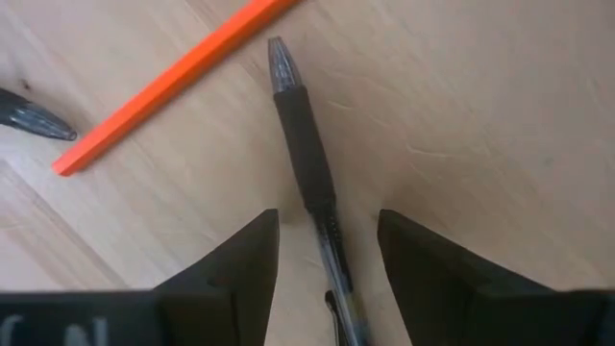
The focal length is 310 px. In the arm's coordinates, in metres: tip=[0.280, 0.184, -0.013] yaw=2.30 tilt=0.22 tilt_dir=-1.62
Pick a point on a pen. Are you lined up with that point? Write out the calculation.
Pen: pixel (306, 159)
Where the gripper would land: (339, 225)
Error right in the image: about -0.011 m
Error up in the image: about 0.024 m
Image right, in the arm's axes = (cos(yaw), sin(yaw)) = (cos(2.30), sin(2.30)) = (-0.666, 0.746)
Image up, in the arm's axes = (-sin(yaw), cos(yaw)) = (-0.746, -0.666)
Move = error right * image right + error up * image up = -0.011 * (-0.666, 0.746) + 0.024 * (-0.746, -0.666) = (-0.011, -0.024) m
Goal = tip + move = (0.280, 0.184) + (-0.011, -0.024) = (0.269, 0.160) m
Length of the move = sqrt((-0.011)^2 + (-0.024)^2) = 0.026 m
Lined up (within 0.02 m)? 0.026 >= 0.02, so no
